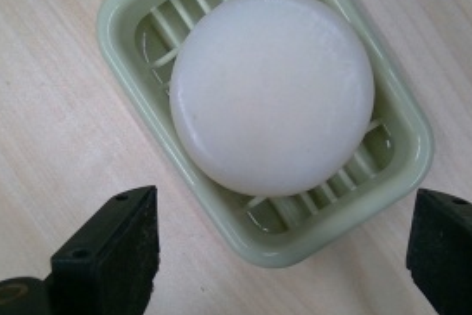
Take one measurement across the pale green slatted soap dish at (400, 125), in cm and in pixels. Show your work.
Real size ≈ 8.4 cm
Edge pixels: (164, 151), (370, 21)
Apparent size = √((370 − 164)² + (151 − 21)²) = 244 px
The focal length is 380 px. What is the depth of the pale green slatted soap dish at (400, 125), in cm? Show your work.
Distance from the camera = focal length × real size ÷ apparent size = 380 × 8.4 ÷ 244 = 13.1 cm
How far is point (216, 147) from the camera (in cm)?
11.9
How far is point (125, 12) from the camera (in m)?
0.137
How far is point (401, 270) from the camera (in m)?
0.170
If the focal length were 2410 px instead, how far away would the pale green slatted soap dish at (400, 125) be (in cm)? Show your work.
Distance from the camera = focal length × real size ÷ apparent size = 2410 × 8.4 ÷ 244 = 83.0 cm
